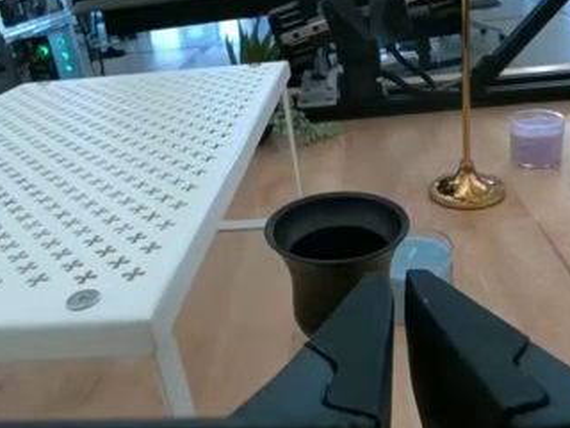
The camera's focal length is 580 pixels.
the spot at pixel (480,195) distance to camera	19 in.
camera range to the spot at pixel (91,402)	13 in.
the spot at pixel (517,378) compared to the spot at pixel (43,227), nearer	The spot at pixel (517,378).
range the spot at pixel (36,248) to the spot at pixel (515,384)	7 in.
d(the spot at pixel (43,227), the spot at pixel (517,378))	8 in.
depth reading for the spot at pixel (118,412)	13 in.
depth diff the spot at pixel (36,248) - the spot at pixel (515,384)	6 in.
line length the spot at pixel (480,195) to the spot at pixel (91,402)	13 in.
